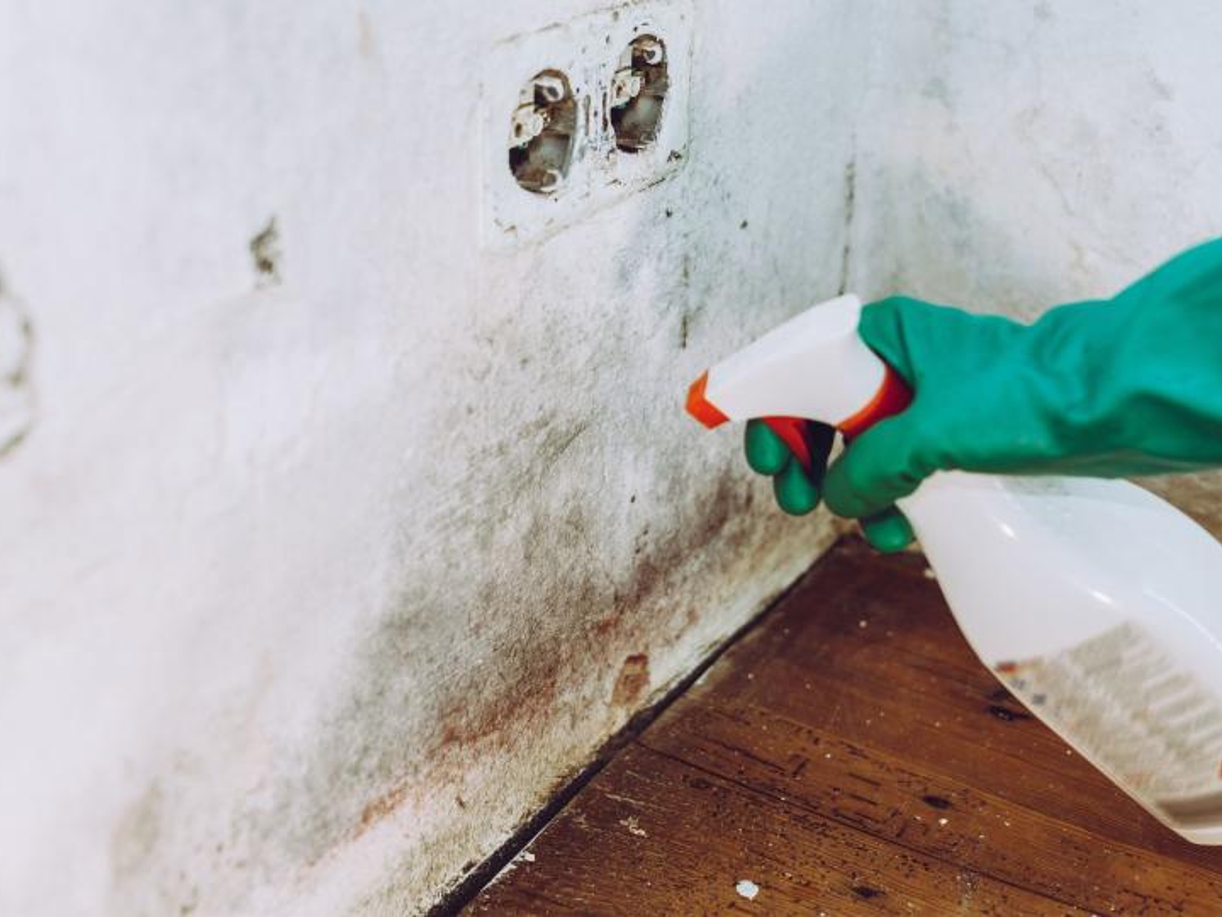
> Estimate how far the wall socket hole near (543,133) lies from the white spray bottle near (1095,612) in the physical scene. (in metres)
approx. 0.256 metres
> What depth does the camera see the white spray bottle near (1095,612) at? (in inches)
approx. 31.4 inches
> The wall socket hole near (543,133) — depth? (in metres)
approx. 0.801 metres
